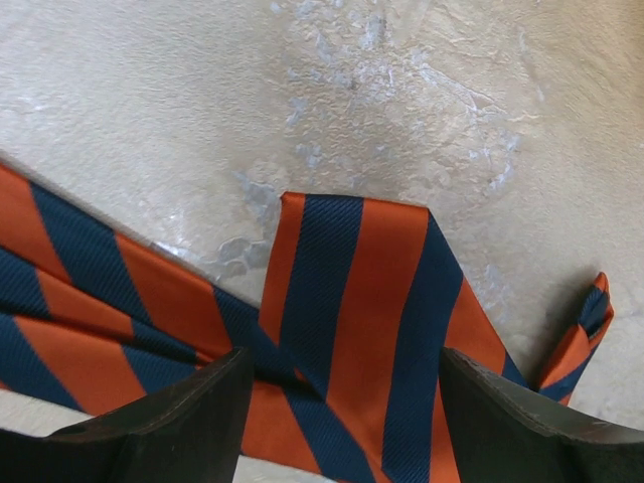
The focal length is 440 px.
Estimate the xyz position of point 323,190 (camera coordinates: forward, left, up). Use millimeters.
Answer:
(144, -1, 17)

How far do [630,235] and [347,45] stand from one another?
12.8 centimetres

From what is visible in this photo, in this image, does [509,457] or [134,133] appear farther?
[134,133]

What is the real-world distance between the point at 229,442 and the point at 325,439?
0.072 metres

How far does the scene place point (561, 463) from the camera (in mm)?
60

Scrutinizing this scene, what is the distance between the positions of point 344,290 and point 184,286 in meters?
0.054

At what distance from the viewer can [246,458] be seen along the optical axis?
183 millimetres

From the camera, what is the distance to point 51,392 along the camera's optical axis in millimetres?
159

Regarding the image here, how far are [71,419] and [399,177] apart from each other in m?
0.150

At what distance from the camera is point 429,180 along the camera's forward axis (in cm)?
14.5

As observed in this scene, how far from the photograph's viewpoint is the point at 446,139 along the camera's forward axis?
0.141 meters

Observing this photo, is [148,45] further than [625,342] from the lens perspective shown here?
No

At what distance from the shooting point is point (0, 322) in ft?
0.479

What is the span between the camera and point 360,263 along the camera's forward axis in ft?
0.492

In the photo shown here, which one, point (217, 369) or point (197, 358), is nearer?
point (217, 369)

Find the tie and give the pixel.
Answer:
[361,273]

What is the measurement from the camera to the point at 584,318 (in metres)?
0.167

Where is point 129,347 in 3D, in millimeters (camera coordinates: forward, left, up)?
(156, 67, -37)
